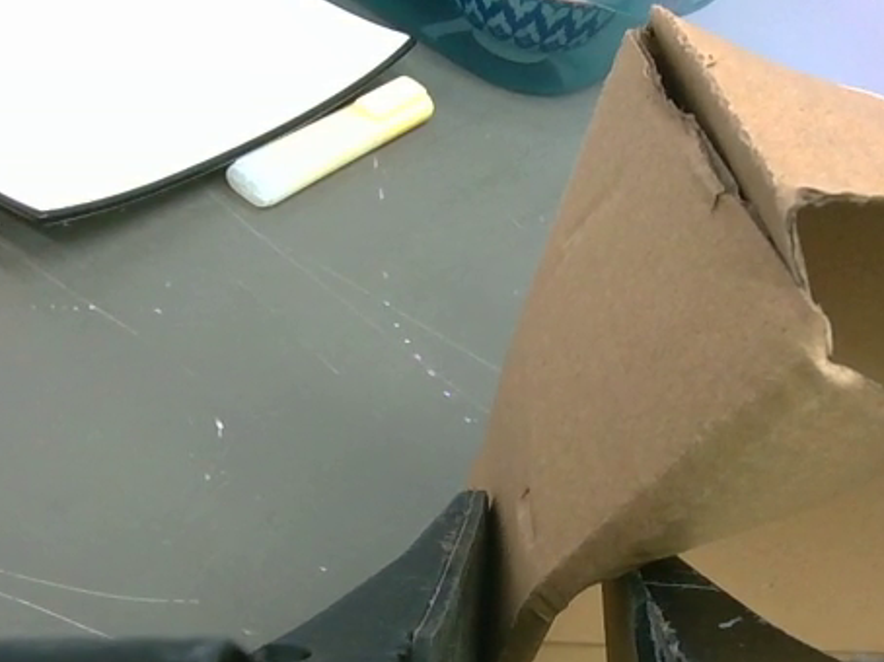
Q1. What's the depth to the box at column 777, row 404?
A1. 7.3 centimetres

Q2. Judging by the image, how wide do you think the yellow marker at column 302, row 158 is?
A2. 2.2 centimetres

